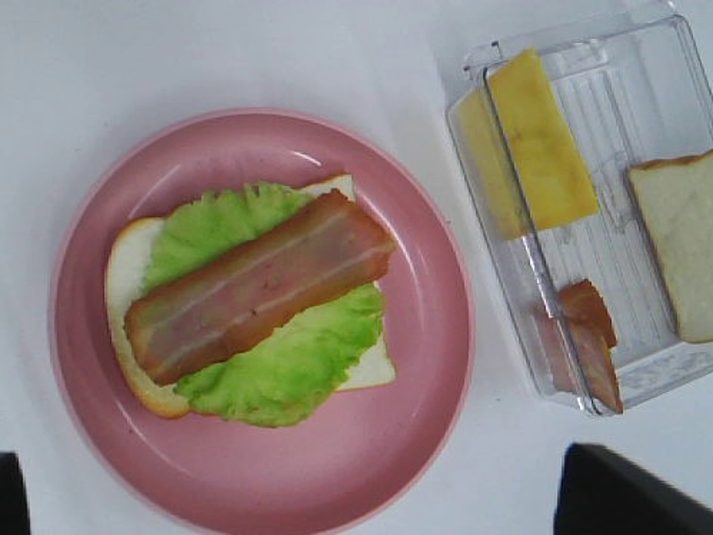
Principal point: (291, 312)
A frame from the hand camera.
Question: I need the 3D location of the bacon strip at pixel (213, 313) in the camera's coordinate frame (x right, y down, z forward). What is it in metres?
Answer: -0.036, 0.001, 0.325

